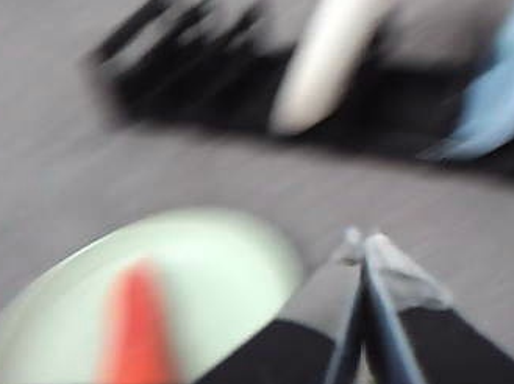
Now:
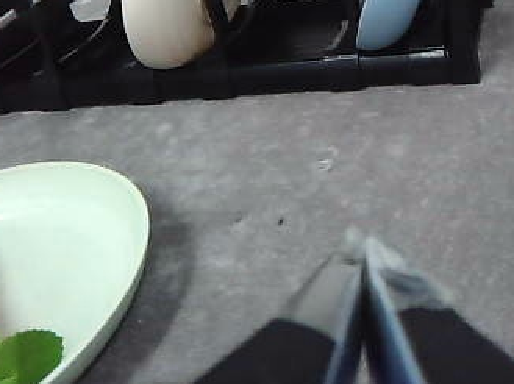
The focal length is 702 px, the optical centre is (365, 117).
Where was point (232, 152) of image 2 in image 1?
[354, 216]
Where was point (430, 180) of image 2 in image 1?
[510, 284]
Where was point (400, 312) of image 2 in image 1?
on the gripper
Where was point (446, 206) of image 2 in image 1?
out of view
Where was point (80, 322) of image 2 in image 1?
hidden
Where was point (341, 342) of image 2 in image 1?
on the gripper
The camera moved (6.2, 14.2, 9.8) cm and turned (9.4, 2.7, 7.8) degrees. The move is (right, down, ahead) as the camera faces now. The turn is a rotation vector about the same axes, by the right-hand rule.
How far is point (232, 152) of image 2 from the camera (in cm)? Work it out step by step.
Match in image 1: (354, 216)
Lens distortion: small
Corrected for the turn = (354, 216) rotated by (-9.4, -2.7, -7.8) degrees = (342, 340)
Parallax in y = 340 - 152 = 188 px
Pixels from centre = 340 - 117 = 223 px
Depth = (focal length * move down - pixels from centre * move ahead) / parallax = (702 * 14.2 - 223 * 9.8) / 188 = (9968.4 - 2185.4) / 188 = 7783 / 188 = 41.4 cm
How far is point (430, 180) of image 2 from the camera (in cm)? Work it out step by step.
Match in image 1: (510, 284)
Lens distortion: small
Corrected for the turn = (510, 284) rotated by (-9.4, -2.7, -7.8) degrees = (513, 389)
Parallax in y = 389 - 180 = 209 px
Pixels from centre = 389 - 117 = 272 px
Depth = (focal length * move down - pixels from centre * move ahead) / parallax = (702 * 14.2 - 272 * 9.8) / 209 = (9968.4 - 2665.6) / 209 = 7302.8 / 209 = 34.9 cm
